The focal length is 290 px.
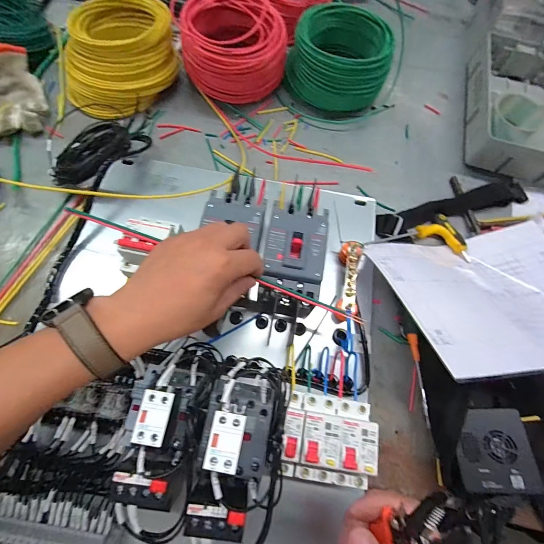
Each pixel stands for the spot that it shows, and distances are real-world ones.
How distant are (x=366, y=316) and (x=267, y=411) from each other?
20.2cm

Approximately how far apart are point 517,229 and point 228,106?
20.71 inches

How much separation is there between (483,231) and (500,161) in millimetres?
142

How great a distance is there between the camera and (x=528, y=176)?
0.505 metres

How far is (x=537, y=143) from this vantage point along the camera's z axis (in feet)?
1.815

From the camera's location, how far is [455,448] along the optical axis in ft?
1.024

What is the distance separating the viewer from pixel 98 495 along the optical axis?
0.271 m

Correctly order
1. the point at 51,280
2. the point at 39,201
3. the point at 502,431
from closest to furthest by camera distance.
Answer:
the point at 502,431
the point at 51,280
the point at 39,201

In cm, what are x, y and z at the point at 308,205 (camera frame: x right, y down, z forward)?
(5.0, -9.1, 39.9)

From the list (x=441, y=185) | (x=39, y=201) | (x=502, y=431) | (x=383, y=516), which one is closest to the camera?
(x=383, y=516)

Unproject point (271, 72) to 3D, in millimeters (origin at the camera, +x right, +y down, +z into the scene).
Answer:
(-1, -357, 526)

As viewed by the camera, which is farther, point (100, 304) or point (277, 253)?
point (277, 253)

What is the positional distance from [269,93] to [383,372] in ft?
1.711

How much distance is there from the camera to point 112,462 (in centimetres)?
29.5

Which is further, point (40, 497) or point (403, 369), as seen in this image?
point (403, 369)

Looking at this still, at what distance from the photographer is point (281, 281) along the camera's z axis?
13.90 inches

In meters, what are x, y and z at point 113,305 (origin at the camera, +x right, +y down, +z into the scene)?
(-0.126, 0.027, 0.234)

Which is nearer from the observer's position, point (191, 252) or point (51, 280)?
point (191, 252)

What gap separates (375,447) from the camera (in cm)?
27.9

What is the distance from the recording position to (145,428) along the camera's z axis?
0.761ft

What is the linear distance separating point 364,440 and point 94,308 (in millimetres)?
269

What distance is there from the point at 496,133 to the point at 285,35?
0.398 m

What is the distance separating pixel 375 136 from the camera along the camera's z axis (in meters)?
0.539
